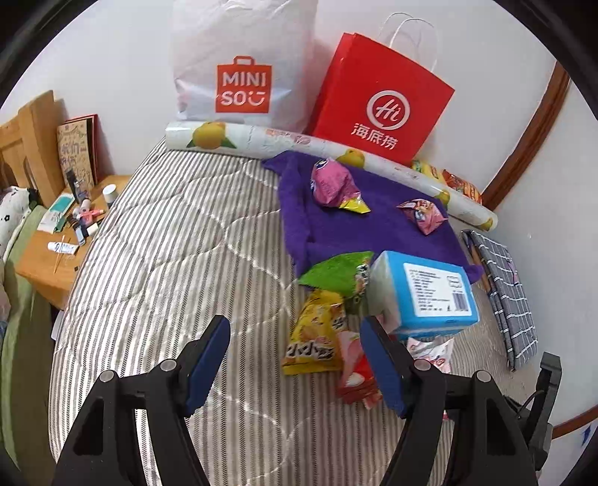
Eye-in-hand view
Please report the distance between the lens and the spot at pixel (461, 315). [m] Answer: Roughly 0.220 m.
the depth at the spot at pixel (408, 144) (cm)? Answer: Close to 39.1 cm.
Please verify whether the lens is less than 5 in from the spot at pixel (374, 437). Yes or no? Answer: No
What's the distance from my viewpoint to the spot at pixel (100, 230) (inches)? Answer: Depth: 8.4 in.
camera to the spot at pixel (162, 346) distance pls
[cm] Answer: Roughly 17.4 cm.
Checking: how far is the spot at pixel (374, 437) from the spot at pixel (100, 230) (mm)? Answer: It's about 398 mm.
